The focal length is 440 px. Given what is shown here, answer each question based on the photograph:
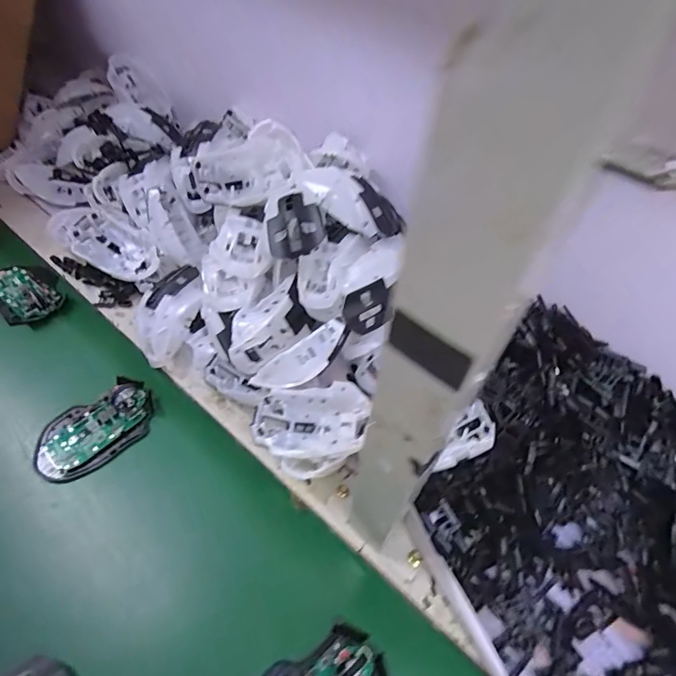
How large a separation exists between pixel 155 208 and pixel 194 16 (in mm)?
353

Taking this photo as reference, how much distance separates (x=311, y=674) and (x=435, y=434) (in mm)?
255

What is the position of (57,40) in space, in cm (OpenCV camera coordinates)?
(-54.6, -57.7, 85.3)

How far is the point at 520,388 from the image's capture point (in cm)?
41.8

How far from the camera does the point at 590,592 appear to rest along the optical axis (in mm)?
372

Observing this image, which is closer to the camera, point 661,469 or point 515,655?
point 515,655

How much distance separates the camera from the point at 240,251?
1.439 ft

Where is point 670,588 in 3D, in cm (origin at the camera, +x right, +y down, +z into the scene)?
(27.9, 21.0, 37.3)

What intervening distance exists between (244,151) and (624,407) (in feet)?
1.508

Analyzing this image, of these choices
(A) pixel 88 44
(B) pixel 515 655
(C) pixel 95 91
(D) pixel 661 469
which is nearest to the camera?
(B) pixel 515 655

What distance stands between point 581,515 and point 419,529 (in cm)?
15.5

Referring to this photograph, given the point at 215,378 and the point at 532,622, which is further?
the point at 215,378

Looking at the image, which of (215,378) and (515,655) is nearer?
(515,655)

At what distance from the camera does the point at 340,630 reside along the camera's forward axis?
34.7 cm

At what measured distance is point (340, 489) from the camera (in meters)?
0.412

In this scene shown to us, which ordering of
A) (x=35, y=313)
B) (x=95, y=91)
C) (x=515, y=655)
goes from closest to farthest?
1. (x=515, y=655)
2. (x=35, y=313)
3. (x=95, y=91)

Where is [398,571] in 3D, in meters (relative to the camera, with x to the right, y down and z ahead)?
(0.052, 0.200, 0.380)

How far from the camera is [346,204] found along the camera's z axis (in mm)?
389

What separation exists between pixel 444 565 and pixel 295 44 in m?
0.842

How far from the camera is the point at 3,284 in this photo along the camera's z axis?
1.784 feet

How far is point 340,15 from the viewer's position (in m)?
0.760

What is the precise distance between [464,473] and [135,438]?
31.9 cm

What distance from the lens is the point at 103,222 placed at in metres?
0.533
